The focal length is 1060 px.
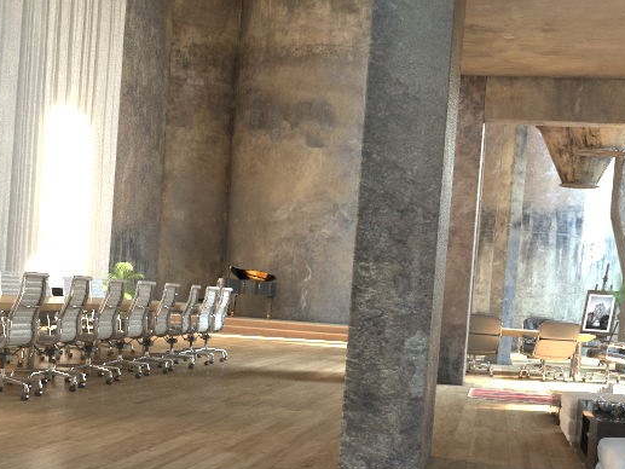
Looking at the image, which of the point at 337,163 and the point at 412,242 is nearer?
the point at 412,242

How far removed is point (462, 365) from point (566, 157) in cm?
996

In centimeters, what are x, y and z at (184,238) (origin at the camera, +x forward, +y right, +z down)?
(2859, -345, 13)

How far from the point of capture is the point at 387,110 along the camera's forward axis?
5879 mm

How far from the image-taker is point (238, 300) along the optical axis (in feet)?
92.7

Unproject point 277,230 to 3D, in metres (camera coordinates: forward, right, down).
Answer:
(27.63, -0.91, -0.09)

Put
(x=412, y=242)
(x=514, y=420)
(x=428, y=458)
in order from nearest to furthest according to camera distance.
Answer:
(x=412, y=242) → (x=428, y=458) → (x=514, y=420)

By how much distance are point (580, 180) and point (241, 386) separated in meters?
13.1

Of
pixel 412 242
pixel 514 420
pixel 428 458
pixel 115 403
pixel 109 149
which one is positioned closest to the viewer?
pixel 412 242

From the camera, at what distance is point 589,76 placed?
13.2 meters

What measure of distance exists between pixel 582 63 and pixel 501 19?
6.64 feet

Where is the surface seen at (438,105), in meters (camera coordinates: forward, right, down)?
(5.83, 0.67, -0.68)

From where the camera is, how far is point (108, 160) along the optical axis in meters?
24.0

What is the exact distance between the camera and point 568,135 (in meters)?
21.9

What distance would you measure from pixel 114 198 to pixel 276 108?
5.36m

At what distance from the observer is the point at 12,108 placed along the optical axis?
19211mm

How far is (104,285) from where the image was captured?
22.7m

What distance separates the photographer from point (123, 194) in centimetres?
2552

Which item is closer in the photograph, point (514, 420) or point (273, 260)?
point (514, 420)

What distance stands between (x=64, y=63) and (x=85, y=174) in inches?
95.2

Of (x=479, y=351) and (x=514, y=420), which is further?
(x=479, y=351)

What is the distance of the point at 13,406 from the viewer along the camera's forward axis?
25.5 ft

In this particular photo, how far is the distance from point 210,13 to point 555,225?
10.7 m
